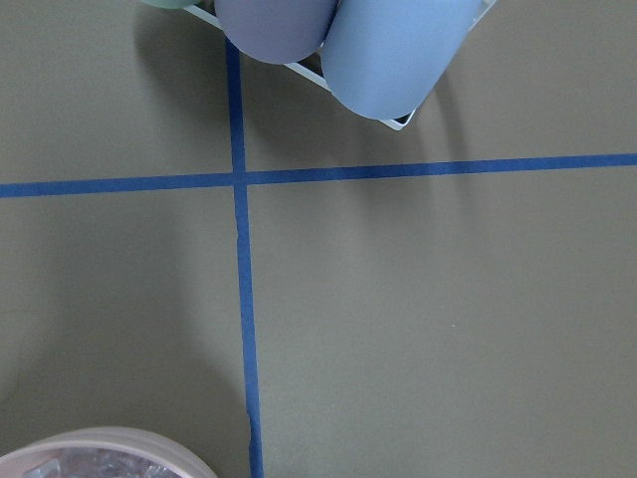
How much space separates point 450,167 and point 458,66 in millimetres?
83

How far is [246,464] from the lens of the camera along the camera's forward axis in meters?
0.354

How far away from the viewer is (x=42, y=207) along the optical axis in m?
0.342

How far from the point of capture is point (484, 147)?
37.4 cm

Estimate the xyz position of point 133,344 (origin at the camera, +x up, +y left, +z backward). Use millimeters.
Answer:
(-80, 140, -348)

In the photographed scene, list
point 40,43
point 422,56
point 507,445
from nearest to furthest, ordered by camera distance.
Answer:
point 422,56
point 40,43
point 507,445

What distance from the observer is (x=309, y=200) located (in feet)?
1.183

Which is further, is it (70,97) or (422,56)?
(70,97)

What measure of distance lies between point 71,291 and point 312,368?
0.627 feet

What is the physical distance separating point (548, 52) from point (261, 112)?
24.2 cm

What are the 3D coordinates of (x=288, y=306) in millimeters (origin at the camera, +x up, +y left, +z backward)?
(-54, 25, -359)

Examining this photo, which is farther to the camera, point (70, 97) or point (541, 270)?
point (541, 270)

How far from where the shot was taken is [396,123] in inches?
14.08

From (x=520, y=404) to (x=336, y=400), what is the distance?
0.494ft

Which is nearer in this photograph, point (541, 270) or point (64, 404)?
point (64, 404)

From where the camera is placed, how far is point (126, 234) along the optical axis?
0.348 metres

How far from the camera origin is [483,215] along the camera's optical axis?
37.3cm

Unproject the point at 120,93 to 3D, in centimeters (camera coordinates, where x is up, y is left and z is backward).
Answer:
(10.9, 15.0, -34.8)

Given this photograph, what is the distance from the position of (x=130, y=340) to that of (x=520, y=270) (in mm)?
312

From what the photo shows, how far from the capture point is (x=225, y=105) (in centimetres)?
35.5

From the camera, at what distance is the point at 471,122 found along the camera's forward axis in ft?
1.223

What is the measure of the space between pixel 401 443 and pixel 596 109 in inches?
12.53

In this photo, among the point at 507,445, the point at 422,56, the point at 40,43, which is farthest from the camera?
the point at 507,445
